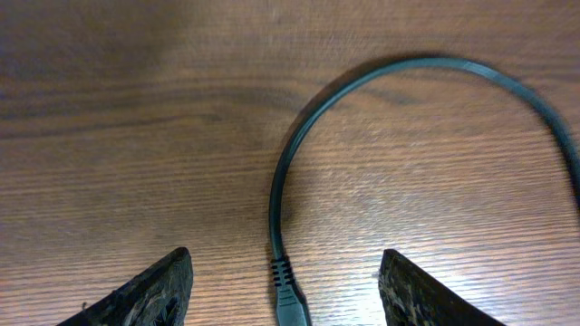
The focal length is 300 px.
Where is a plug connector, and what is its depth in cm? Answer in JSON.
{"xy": [288, 306], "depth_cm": 13.5}
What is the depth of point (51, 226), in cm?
14.0
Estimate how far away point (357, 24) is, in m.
0.153
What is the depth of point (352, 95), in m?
0.149
